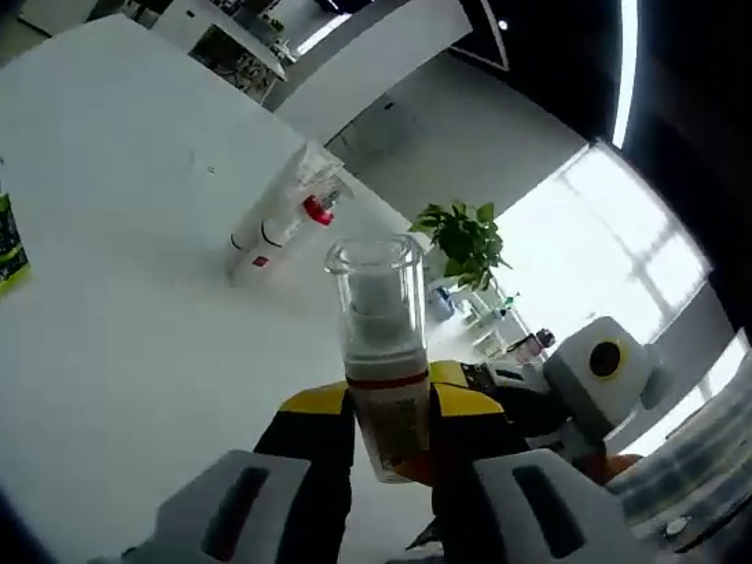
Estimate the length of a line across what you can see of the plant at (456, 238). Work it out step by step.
Actual span ≈ 30.8 cm
Edge pixels: (451, 206), (465, 286)
Span in pixels = sqrt((465 - 451)^2 + (286 - 206)^2) = 81 px
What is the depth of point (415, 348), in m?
0.09
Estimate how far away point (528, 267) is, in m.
2.27
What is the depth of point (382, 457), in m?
0.10
